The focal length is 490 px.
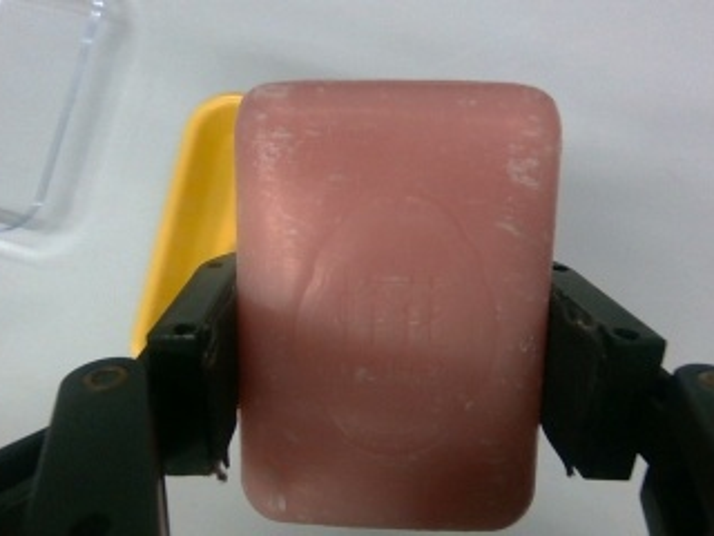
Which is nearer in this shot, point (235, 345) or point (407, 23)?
point (235, 345)

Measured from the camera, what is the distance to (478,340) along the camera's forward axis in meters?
0.07

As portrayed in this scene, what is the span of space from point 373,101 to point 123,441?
52 millimetres

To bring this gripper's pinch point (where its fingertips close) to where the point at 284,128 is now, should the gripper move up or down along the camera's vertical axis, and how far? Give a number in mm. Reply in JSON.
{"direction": "up", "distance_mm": 26}

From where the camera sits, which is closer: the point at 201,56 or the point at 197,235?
the point at 197,235

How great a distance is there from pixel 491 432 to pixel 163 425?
0.154 feet

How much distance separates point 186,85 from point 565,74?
18.5 cm

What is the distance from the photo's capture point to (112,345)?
0.760ft

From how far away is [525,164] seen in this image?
6.7cm

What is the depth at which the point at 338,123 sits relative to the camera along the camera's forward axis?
0.07 m

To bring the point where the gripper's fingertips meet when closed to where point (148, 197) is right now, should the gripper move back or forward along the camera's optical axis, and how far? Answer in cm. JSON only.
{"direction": "forward", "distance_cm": 12.3}

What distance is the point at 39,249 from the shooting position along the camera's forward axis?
0.773ft

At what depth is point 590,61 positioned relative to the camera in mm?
236

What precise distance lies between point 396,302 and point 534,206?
0.91 inches

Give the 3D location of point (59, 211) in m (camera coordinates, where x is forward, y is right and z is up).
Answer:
(0.237, -0.151, 0.029)

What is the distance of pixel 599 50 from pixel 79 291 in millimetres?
279

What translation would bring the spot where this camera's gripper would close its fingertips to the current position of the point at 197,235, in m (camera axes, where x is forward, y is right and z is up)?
(0.101, -0.074, 0.021)

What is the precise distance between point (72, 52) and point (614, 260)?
0.942ft

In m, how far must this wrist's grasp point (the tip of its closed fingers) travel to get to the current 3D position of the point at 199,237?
0.13

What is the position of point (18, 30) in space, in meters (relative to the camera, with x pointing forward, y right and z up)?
(0.243, -0.177, 0.125)

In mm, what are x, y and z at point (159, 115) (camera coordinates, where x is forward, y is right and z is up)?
(239, -100, 77)

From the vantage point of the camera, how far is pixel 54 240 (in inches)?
9.28

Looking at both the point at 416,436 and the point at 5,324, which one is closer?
the point at 416,436

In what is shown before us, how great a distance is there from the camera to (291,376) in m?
0.07

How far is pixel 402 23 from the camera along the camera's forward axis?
9.41 inches

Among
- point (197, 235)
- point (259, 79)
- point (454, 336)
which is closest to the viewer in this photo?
point (454, 336)

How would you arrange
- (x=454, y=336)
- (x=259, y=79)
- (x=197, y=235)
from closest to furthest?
(x=454, y=336), (x=197, y=235), (x=259, y=79)
